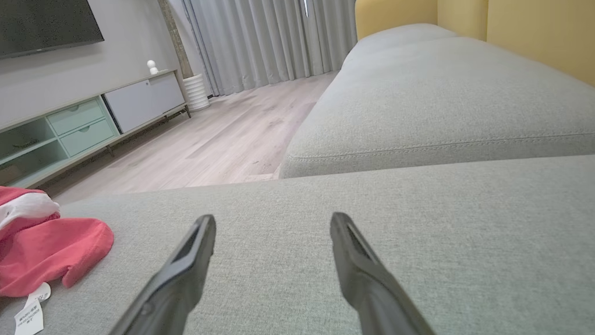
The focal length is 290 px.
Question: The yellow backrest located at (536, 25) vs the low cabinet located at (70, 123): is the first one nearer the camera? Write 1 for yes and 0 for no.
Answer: 1

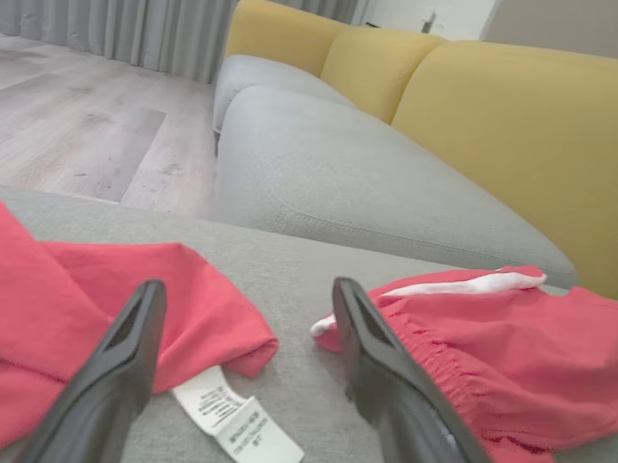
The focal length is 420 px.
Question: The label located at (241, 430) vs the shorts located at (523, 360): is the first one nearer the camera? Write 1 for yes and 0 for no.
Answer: 1

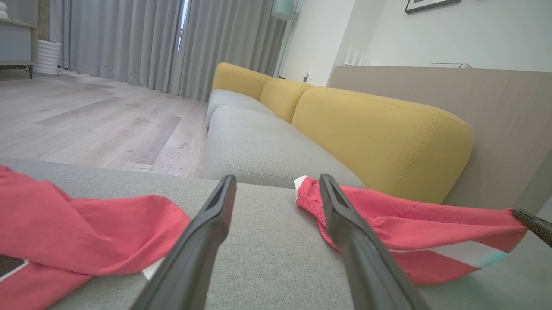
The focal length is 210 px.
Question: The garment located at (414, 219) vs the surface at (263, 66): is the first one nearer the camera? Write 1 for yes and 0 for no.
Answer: 1

